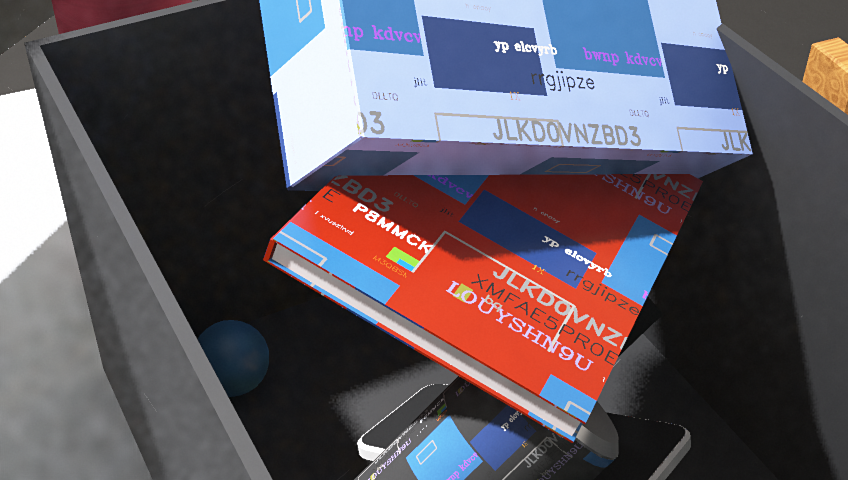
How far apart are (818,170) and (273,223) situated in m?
0.304

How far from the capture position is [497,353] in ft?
1.438

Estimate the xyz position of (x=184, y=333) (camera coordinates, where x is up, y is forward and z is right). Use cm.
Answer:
(-3.2, 41.8, -8.3)

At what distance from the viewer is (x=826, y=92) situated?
181.8cm

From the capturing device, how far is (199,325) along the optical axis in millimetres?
712

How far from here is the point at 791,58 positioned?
2686 mm

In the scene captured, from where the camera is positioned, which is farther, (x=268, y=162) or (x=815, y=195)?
(x=268, y=162)

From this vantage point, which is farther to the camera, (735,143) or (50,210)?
(50,210)

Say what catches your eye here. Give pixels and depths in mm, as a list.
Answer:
- ball (236, 355): 658 mm

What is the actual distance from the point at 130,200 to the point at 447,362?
26.1 cm

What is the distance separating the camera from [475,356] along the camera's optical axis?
43.3 centimetres

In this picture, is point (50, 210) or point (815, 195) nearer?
point (815, 195)

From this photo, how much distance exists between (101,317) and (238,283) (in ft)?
0.334

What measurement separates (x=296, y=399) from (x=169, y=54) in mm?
209

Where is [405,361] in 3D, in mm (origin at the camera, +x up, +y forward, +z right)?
(-71, 706, -11)

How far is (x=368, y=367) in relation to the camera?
2.303 feet

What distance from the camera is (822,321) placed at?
0.569 m

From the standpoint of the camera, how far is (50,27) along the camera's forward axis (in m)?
2.764
